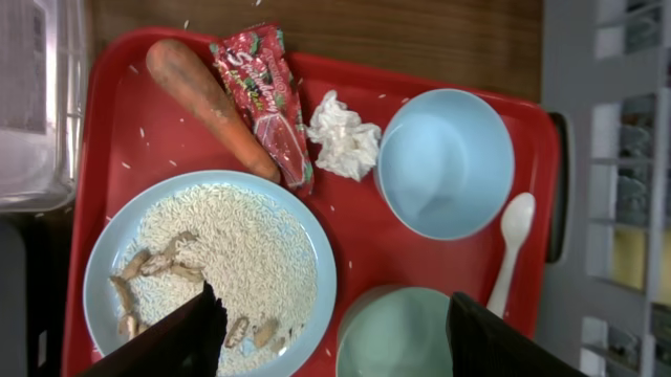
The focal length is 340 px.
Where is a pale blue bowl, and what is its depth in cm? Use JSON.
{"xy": [446, 163], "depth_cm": 31.4}
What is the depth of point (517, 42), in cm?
33.0
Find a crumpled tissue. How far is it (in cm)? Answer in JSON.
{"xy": [344, 136], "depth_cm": 25.9}
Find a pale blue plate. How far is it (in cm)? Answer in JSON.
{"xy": [100, 272], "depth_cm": 24.6}
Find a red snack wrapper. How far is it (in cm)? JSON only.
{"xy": [267, 105], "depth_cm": 26.5}
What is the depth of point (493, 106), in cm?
31.7
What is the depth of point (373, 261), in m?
0.306
